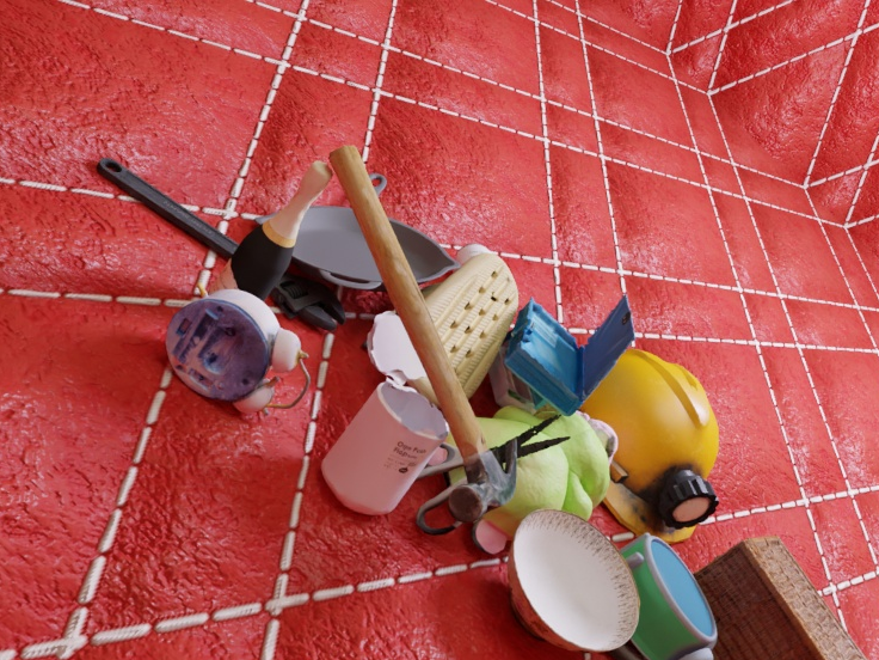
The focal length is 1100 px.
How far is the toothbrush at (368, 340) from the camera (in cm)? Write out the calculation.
Edge pixels: (421, 287), (363, 348)
Actual size across the line of sight ≈ 9.1 cm
Size in the image = √((421 - 363)² + (348 - 287)²) = 84 px
Distance from the camera = focal length × actual size / size in the image = 1100 × 9.1 / 84 = 119.2 cm
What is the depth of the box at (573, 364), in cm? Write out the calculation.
Edge pixels: (504, 343), (631, 343)
Actual size across the line of sight ≈ 13.6 cm
Size in the image = 631 - 504 = 127 px
Distance from the camera = focal length × actual size / size in the image = 1100 × 13.6 / 127 = 117.8 cm
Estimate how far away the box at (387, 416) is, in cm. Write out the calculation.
Edge pixels: (404, 324), (339, 500)
Actual size across the line of sight ≈ 16.6 cm
Size in the image = √((404 - 339)² + (500 - 324)²) = 188 px
Distance from the camera = focal length × actual size / size in the image = 1100 × 16.6 / 188 = 97.1 cm
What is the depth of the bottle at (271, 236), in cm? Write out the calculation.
Edge pixels: (323, 161), (241, 290)
Actual size across the line of sight ≈ 13.5 cm
Size in the image = √((323 - 241)² + (290 - 161)²) = 153 px
Distance from the camera = focal length × actual size / size in the image = 1100 × 13.5 / 153 = 97.1 cm
